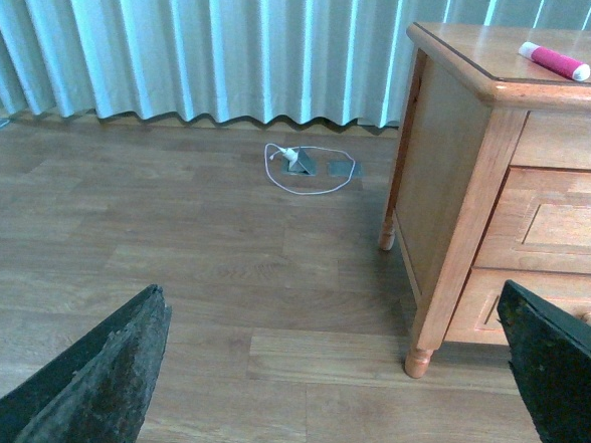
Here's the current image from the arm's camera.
Query: Which is the more faraway one, the surface at x=235, y=159 or the surface at x=284, y=254? Tell me briefly.
Result: The surface at x=235, y=159, by depth.
Query: Please determine whether the surface at x=253, y=103 is closer to the camera than the surface at x=525, y=327. (yes/no)
Result: no
Query: I need to know which of the surface at x=202, y=372 and the surface at x=360, y=24 is farther from the camera. Tell me briefly.
Result: It would be the surface at x=360, y=24.
Query: Work out how far the surface at x=367, y=73 is from the camera's viewpoint. Give it in metres. Tell me briefly.
Result: Estimated at 1.66 m.
